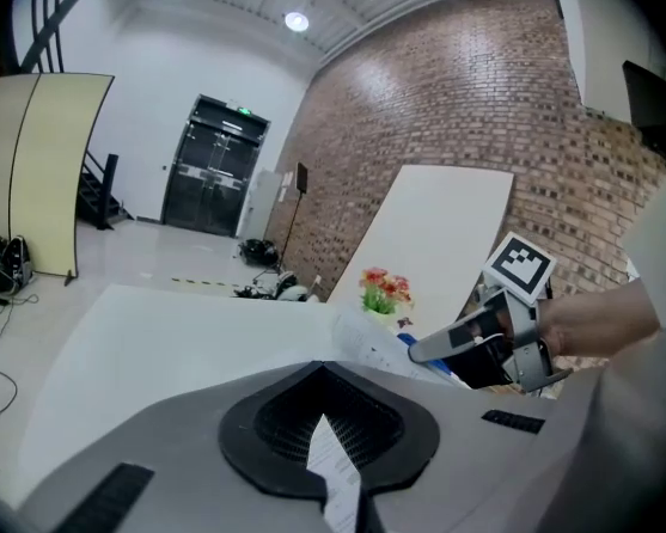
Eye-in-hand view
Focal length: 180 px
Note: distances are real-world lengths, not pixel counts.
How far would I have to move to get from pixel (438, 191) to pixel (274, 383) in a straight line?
Around 143.2 cm, point to point.
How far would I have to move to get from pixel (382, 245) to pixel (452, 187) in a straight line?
Around 64.7 cm, point to point.
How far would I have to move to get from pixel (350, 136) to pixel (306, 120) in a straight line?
Around 220.7 cm, point to point.
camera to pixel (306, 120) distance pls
Estimated at 344.1 cm.
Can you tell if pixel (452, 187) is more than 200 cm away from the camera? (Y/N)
N
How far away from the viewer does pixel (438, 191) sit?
Roughly 113.7 cm.
